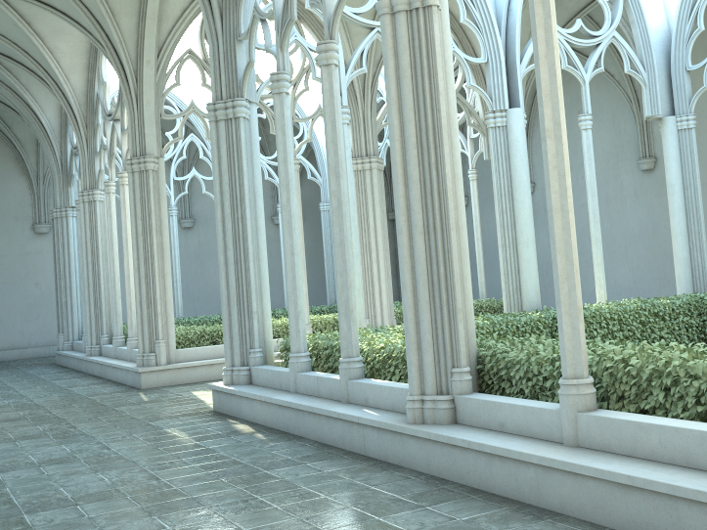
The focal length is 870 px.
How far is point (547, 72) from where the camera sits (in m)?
5.93

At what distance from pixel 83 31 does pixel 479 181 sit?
1494 centimetres

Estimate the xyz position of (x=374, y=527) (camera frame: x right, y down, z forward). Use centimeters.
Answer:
(13, 167, 559)

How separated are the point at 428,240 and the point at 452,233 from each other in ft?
0.71

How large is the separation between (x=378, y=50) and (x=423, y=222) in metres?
11.0

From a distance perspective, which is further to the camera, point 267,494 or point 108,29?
point 108,29

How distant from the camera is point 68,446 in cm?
963

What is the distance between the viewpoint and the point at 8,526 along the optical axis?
6322 millimetres

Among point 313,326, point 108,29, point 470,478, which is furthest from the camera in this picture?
point 313,326

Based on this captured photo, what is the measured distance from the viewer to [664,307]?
44.6 feet

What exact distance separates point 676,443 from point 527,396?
6.98 ft

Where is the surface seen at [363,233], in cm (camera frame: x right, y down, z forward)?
(20, -65, 1755)

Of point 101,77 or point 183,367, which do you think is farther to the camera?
point 101,77

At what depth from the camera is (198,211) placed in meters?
29.1

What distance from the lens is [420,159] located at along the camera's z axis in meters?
7.24

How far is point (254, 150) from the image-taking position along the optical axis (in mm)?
11542

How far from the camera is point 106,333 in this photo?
19.4m

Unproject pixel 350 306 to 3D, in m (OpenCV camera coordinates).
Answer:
(-0.03, 0.42, 8.83)

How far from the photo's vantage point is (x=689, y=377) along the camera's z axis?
5.64 meters

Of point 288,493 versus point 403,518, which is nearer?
point 403,518

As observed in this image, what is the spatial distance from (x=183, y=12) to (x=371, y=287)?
6.41 m

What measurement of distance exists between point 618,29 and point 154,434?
15.7 m

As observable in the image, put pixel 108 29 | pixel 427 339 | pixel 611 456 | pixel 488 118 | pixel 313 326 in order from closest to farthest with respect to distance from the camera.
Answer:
pixel 611 456
pixel 427 339
pixel 488 118
pixel 108 29
pixel 313 326
